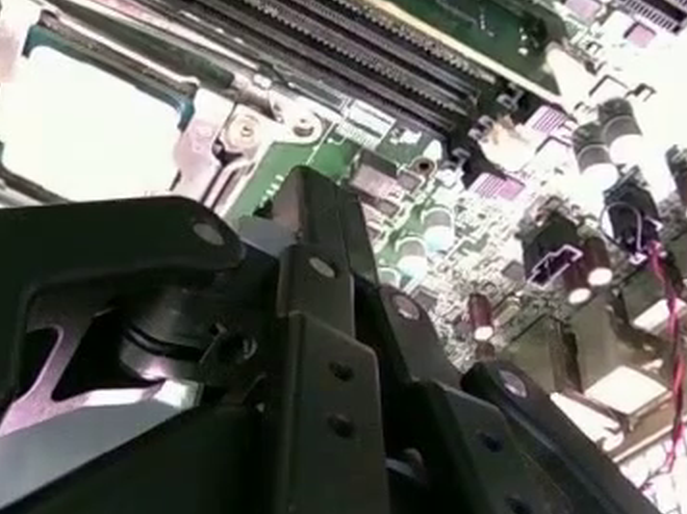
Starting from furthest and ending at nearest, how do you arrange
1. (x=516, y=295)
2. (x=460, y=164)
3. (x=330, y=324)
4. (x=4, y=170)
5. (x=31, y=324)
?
(x=516, y=295) > (x=4, y=170) > (x=460, y=164) > (x=330, y=324) > (x=31, y=324)

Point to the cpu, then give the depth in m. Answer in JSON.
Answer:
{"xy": [87, 124], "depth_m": 0.187}

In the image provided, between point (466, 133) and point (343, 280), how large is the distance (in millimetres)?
72

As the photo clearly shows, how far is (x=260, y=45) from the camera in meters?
0.17

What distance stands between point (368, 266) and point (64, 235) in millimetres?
60

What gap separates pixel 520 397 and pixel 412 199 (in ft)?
0.31

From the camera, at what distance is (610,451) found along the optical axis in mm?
221

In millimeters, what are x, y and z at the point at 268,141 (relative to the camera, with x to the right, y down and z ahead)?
(-19, -29, 192)

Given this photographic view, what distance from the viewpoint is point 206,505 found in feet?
0.25

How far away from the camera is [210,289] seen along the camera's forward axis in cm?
11.1

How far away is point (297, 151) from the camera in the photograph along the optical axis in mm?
198

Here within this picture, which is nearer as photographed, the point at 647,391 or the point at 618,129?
the point at 618,129

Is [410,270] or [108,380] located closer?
[108,380]

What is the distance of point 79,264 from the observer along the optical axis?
9.2 centimetres

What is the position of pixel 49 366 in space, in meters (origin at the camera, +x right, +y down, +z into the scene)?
(-0.039, 0.014, 0.096)

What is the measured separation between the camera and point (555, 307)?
230 millimetres

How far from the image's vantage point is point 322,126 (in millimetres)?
191

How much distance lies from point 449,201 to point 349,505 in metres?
0.14
